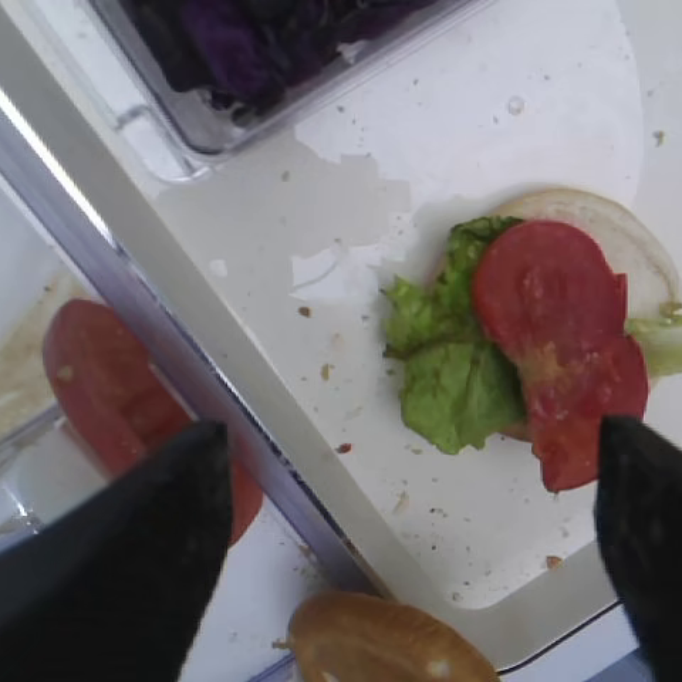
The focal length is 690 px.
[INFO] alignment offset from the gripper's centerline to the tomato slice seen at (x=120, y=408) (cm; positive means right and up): -7.6, -2.1
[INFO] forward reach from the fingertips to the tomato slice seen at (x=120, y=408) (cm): 5.8
